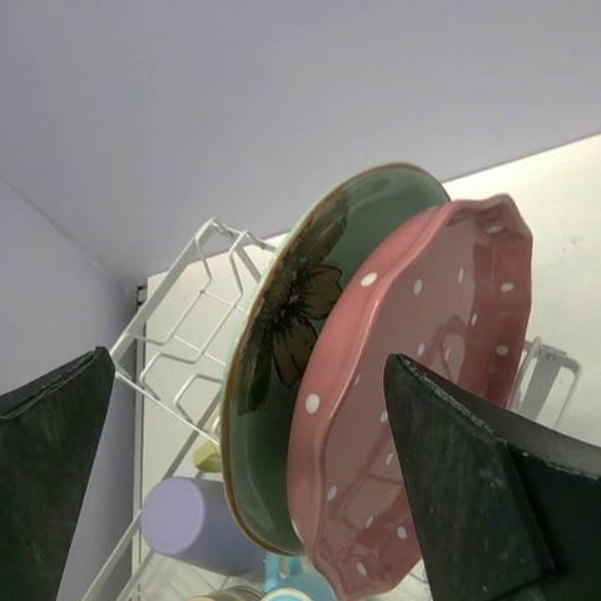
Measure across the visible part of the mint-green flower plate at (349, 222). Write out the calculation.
Physical size ≈ 16.3 cm
Edge pixels: (238, 522), (385, 166)
Apparent size = sqrt((385 - 238)^2 + (522 - 166)^2) = 385 px
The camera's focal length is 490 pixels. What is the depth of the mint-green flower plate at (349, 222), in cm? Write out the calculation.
Depth = focal length * physical size / apparent size = 490 * 16.3 / 385 = 20.7 cm
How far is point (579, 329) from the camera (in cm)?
52.0
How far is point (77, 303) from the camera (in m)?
0.647
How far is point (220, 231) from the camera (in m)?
0.422
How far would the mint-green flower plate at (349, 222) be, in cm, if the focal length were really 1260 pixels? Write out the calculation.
Depth = focal length * physical size / apparent size = 1260 * 16.3 / 385 = 53.3 cm
